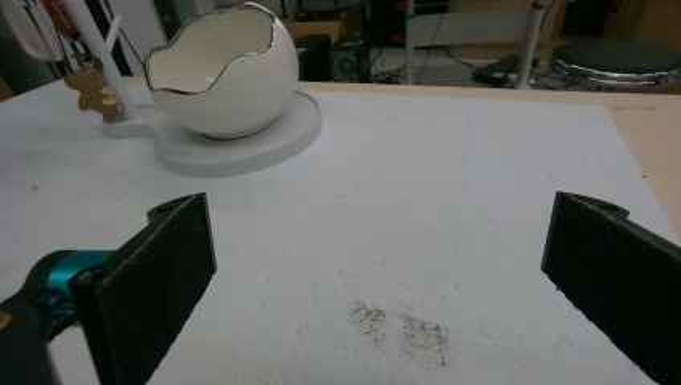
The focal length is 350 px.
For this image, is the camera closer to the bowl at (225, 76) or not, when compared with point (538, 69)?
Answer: Yep.
